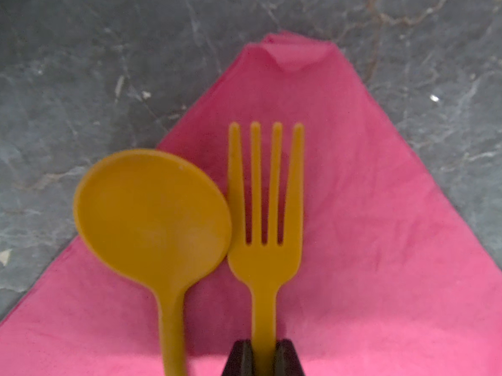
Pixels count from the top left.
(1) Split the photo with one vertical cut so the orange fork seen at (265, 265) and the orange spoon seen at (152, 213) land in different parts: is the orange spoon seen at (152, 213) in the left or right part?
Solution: Left.
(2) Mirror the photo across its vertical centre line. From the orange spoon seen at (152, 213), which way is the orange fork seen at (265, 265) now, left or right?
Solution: Left.
